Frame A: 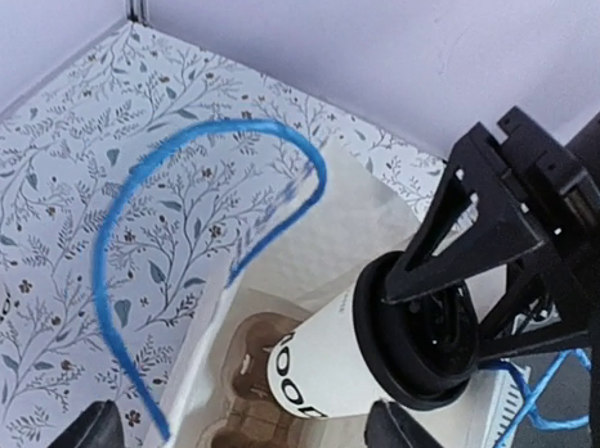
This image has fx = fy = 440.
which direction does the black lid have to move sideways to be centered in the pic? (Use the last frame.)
Left.
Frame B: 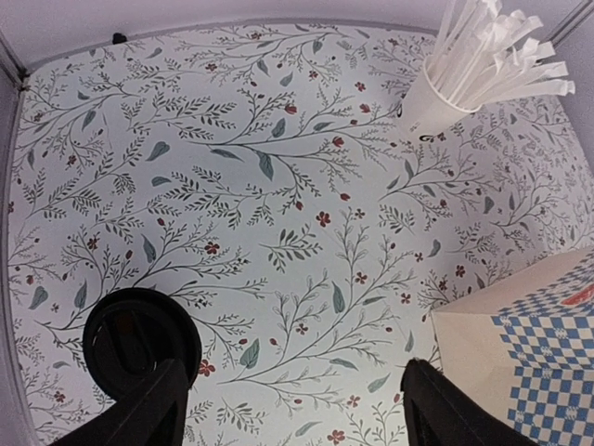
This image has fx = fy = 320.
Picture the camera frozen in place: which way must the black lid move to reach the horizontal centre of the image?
Right.
